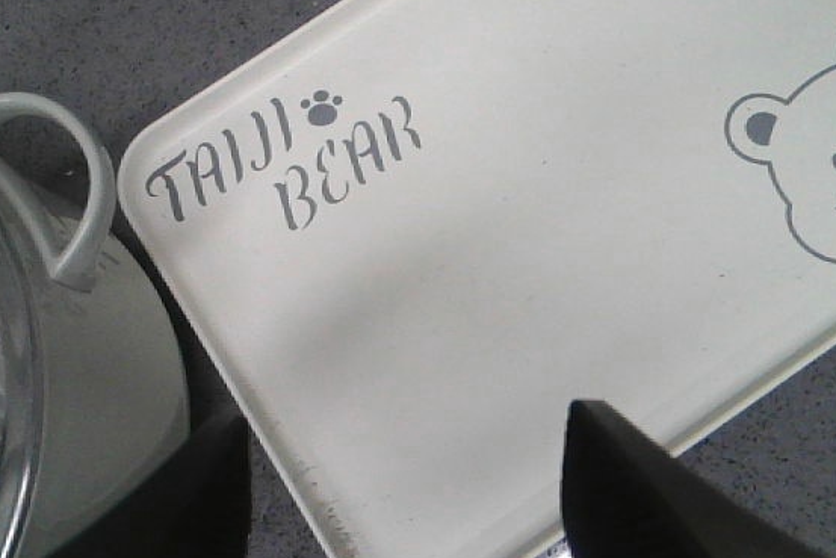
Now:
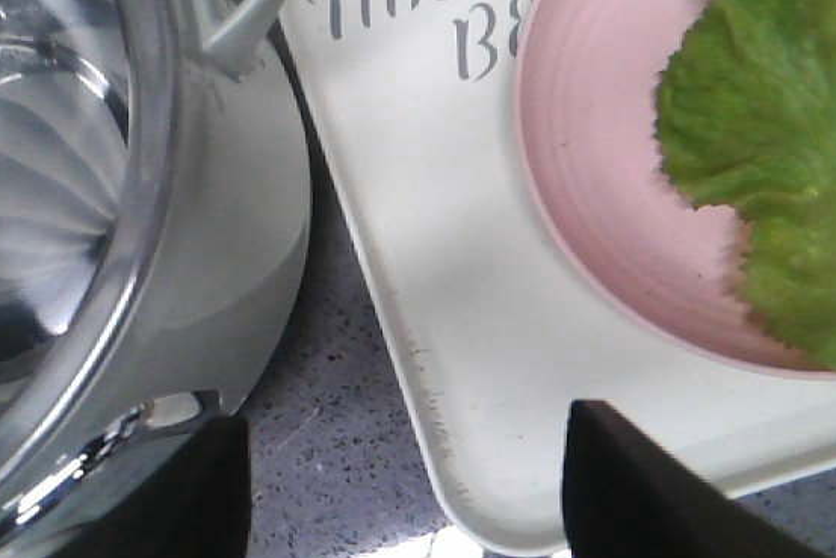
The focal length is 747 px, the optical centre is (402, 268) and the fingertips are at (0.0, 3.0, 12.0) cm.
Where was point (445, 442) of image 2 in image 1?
[349, 543]
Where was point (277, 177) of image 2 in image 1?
[142, 356]
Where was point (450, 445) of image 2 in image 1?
[354, 544]
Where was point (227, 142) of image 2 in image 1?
[88, 342]
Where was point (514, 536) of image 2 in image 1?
out of view
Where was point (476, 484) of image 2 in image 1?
out of view
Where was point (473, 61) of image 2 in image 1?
[297, 213]
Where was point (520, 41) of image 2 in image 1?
[331, 189]
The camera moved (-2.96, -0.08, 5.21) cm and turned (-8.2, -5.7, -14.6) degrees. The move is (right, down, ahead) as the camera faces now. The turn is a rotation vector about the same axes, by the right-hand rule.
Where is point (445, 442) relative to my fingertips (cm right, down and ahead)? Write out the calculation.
Same point in image 1: (349, 543)
Lens distortion: small
Corrected for the turn = (349, 543) rotated by (8.2, 5.7, 14.6) degrees = (372, 415)
Parallax in x = 372 - 445 = -73 px
Pixels from centre = 372 - 402 = -30 px
Depth = (focal length * move right - pixels from centre * move ahead) / parallax = (747 * (-2.96) - (-30) * 5.21) / (-73) = (-2211.12 - (-156.3)) / (-73) = -2054.82 / (-73) = 28.1 cm
Right of the camera = (x - centre x) * depth / focal length = (445 - 402) * 28.1 / 747 = 1.6 cm
Down from the camera = (y - centre y) * depth / focal length = (442 - 268) * 28.1 / 747 = 6.5 cm
From the fingertips = (right, down, depth) - fingertips = (1.6, 6.5, 28.1) - (0.0, 3.0, 12.0) = (1.6, 3.5, 16.1) cm
Would the fingertips close on that exact spot? no
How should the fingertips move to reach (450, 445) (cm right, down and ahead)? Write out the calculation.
Same point in image 1: (354, 544)
Lens distortion: small
Corrected for the turn = (354, 544) rotated by (8.2, 5.7, 14.6) degrees = (376, 417)
Parallax in x = 376 - 450 = -74 px
Pixels from centre = 376 - 402 = -26 px
Depth = (focal length * move right - pixels from centre * move ahead) / parallax = (747 * (-2.96) - (-26) * 5.21) / (-74) = (-2211.12 - (-135.46)) / (-74) = -2075.66 / (-74) = 28.0 cm
Right of the camera = (x - centre x) * depth / focal length = (450 - 402) * 28.0 / 747 = 1.8 cm
Down from the camera = (y - centre y) * depth / focal length = (445 - 268) * 28.0 / 747 = 6.6 cm
From the fingertips = (right, down, depth) - fingertips = (1.8, 6.6, 28.0) - (0.0, 3.0, 12.0) = (1.8, 3.6, 16.0) cm
Would the fingertips close on that exact spot? no
